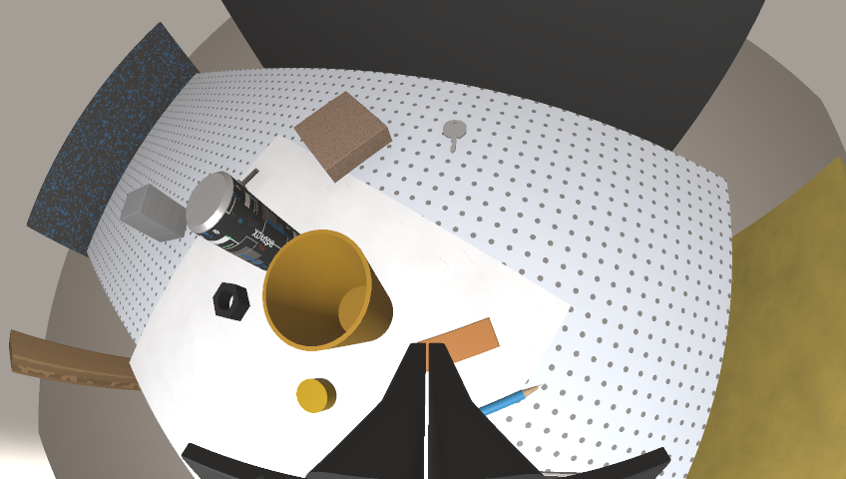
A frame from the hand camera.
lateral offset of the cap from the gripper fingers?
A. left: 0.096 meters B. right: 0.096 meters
A.
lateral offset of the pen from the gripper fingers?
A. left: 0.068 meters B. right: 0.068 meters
B.
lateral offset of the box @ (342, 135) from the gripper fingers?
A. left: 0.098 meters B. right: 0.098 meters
A.
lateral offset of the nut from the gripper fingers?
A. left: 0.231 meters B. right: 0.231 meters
A.
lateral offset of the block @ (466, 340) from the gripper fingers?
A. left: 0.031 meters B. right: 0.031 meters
B.
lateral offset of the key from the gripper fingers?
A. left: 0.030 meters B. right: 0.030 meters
B.
